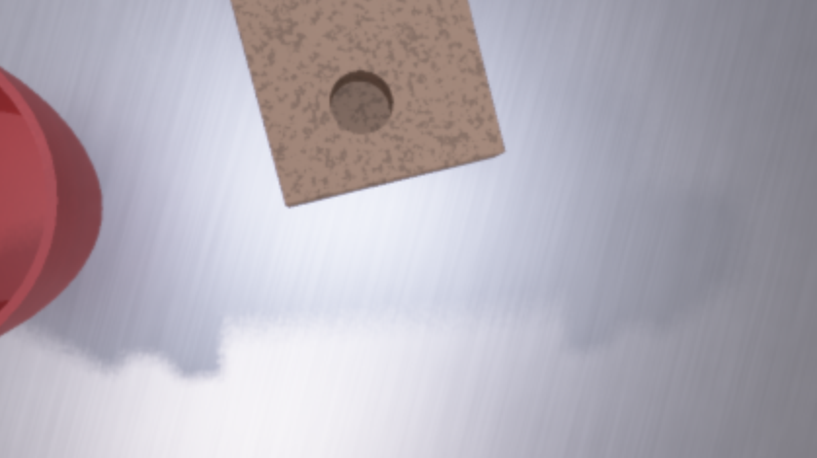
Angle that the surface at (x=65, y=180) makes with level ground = 89 deg
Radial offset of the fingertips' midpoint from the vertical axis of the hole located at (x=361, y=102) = 9 centimetres
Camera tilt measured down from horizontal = 85 deg
